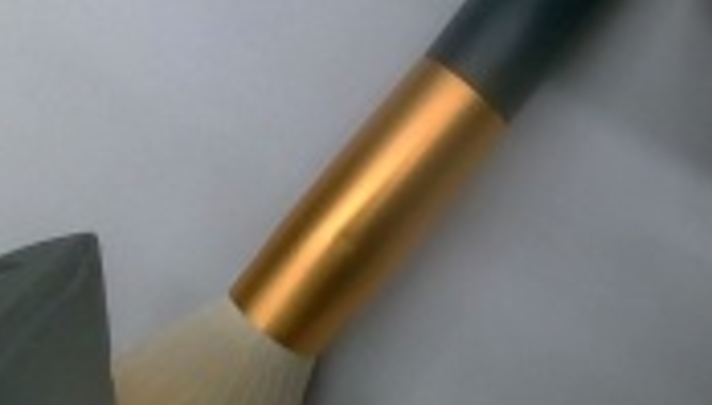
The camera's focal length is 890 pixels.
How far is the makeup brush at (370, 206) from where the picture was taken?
Somewhere near 12.5 cm.

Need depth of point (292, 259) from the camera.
The camera is 12.6 cm from point (292, 259).

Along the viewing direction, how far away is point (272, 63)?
It's about 14.7 cm away.

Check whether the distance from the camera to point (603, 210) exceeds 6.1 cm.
yes

